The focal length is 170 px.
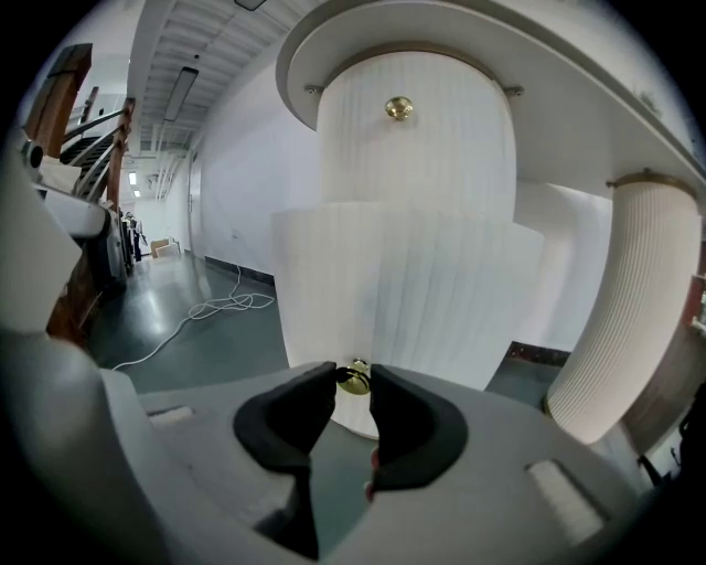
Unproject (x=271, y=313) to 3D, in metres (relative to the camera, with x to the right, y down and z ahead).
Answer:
(-0.457, 0.174, 0.876)

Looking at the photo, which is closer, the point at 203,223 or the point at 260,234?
the point at 260,234

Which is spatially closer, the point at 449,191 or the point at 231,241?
the point at 449,191

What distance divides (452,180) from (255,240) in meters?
1.427

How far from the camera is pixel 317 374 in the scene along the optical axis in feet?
0.295

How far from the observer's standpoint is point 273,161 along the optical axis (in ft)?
3.068

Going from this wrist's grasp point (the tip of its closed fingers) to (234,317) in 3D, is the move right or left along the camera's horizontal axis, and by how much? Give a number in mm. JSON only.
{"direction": "left", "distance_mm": 660}

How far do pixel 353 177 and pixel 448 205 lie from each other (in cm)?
10.9

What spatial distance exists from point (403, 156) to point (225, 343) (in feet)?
2.895

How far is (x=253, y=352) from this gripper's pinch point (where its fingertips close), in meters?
0.679

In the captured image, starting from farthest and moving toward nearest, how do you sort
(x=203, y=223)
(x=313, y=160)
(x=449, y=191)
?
1. (x=203, y=223)
2. (x=313, y=160)
3. (x=449, y=191)

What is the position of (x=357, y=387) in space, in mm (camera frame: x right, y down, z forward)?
(3, 75, 108)

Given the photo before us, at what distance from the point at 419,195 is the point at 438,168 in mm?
35

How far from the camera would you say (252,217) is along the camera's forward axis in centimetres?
118.3

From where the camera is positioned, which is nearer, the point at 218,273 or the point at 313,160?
the point at 313,160

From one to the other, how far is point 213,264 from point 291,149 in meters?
1.929

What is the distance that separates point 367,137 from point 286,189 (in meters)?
1.000

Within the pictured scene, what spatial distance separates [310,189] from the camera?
850 millimetres

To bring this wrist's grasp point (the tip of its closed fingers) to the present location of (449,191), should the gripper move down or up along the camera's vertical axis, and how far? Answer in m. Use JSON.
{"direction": "up", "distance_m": 0.144}

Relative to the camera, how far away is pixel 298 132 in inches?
30.95

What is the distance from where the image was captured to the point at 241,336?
2.230ft

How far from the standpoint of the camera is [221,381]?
44.7 centimetres

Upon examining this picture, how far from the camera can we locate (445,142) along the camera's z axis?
4.92 inches

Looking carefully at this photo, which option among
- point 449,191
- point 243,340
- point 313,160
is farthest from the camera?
point 313,160

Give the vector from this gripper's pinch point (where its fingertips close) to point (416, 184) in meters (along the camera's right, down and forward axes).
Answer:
(0.069, -0.150, 0.039)

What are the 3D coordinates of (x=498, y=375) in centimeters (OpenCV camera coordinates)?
(57.7, 37.0, 48.9)

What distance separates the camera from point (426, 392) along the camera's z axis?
0.216 feet
